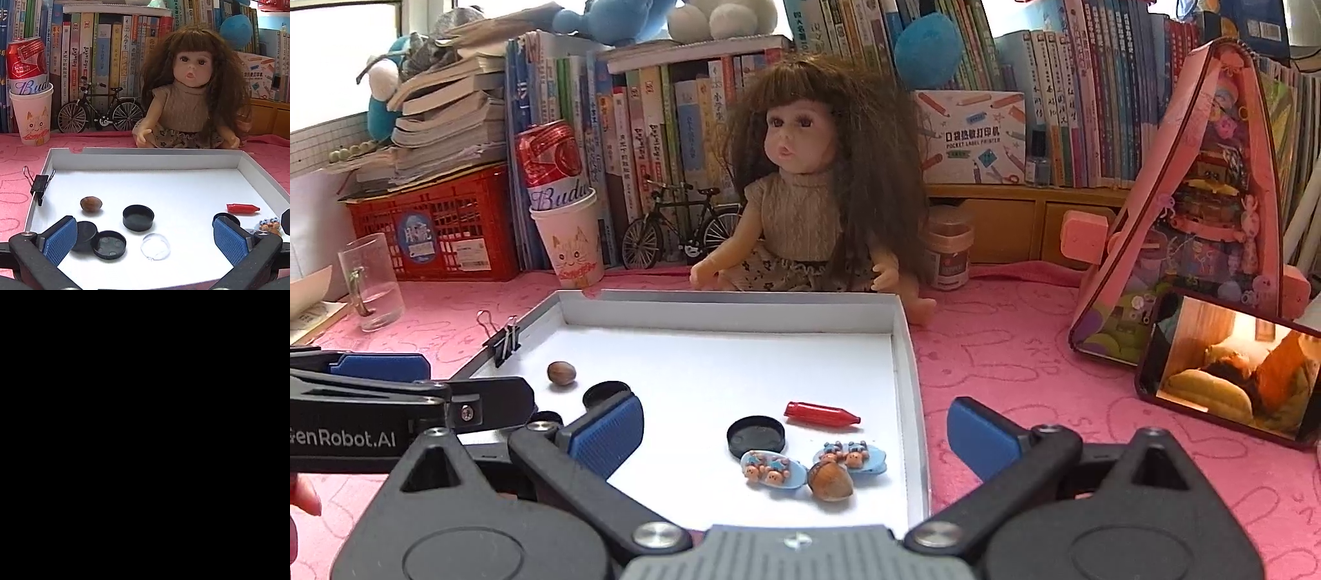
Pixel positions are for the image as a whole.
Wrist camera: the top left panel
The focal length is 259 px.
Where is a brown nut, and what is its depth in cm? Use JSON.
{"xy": [91, 205], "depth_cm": 28.0}
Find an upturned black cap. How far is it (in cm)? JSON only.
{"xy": [138, 217], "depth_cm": 28.1}
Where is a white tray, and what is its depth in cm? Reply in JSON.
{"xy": [260, 174], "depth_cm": 35.9}
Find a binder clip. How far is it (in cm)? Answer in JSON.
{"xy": [40, 183], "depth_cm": 26.9}
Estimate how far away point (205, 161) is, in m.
0.401
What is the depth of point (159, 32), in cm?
46.5
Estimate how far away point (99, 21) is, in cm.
44.7
